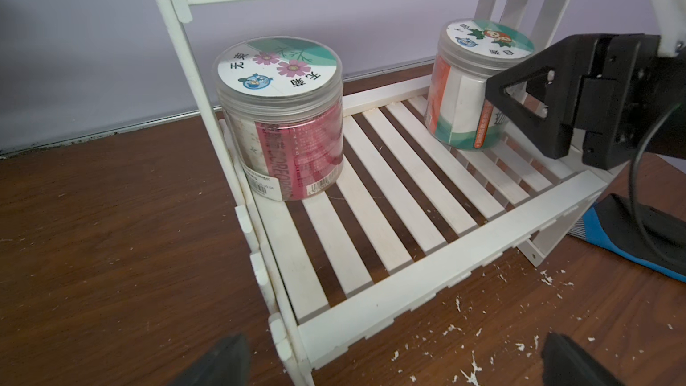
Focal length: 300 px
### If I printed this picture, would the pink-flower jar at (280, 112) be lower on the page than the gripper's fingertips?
No.

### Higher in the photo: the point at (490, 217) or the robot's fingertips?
The point at (490, 217).

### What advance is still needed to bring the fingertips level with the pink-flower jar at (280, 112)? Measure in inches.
About 4.5 in.

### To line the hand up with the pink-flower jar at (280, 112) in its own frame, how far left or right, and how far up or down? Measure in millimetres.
63 mm to the left; 35 mm up.

